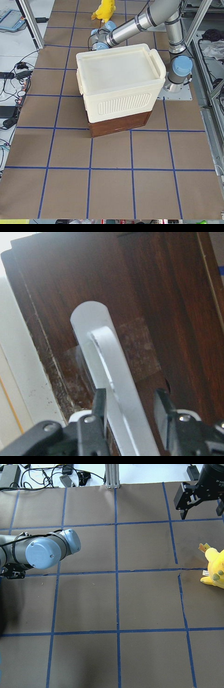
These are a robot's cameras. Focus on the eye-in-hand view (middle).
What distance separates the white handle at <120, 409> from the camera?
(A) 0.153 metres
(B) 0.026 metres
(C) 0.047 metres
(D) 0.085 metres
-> A
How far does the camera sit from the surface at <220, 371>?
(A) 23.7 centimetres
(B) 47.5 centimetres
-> A
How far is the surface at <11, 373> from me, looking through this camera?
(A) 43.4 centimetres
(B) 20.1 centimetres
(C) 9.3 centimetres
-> B
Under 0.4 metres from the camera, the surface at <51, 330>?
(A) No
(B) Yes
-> B
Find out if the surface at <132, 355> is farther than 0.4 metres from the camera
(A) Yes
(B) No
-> B
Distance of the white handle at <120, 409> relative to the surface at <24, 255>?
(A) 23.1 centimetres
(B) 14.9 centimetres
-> B
